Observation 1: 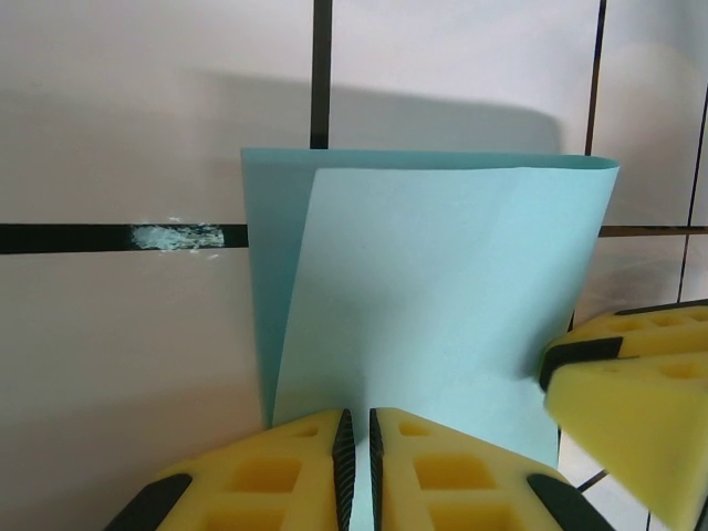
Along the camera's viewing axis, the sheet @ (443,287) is 4.0 inches out.
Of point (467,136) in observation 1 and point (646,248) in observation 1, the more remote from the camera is point (646,248) in observation 1.
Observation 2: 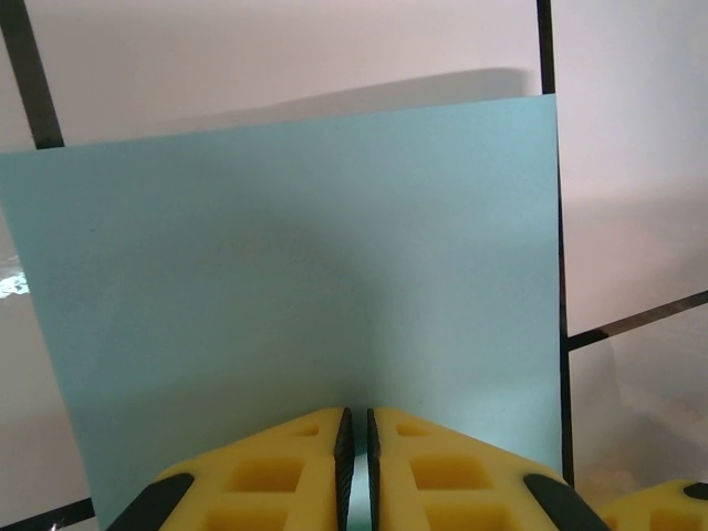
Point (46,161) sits 2.7 inches from the camera.
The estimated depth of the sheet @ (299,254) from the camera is 3.2 inches.
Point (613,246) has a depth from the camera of 4.4 inches.
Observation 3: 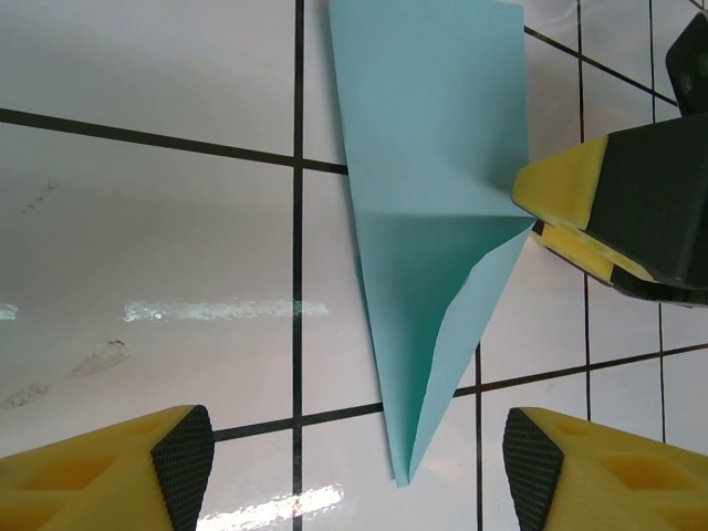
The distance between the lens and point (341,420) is 7.0 inches.
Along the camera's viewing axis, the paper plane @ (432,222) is 7.8 inches out.
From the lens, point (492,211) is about 8.6 inches away.
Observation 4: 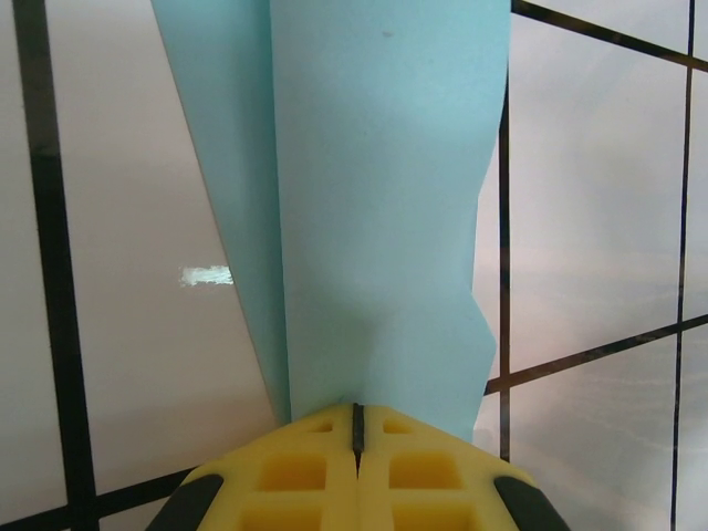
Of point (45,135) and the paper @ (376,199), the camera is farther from the paper @ (376,199).
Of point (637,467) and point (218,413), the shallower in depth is point (218,413).
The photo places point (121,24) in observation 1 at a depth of 2.4 inches.
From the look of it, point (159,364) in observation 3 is 5.6 inches from the camera.
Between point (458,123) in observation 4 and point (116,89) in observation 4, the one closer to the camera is point (116,89) in observation 4.
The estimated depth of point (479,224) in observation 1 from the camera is 4.0 inches.
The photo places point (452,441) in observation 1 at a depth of 2.9 inches.
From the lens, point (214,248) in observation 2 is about 3.0 inches away.
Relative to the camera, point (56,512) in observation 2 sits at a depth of 3.0 inches.
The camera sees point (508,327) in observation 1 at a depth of 4.8 inches.
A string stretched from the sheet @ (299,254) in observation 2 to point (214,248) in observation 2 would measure 0.6 inches.
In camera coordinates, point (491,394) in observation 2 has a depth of 4.1 inches.
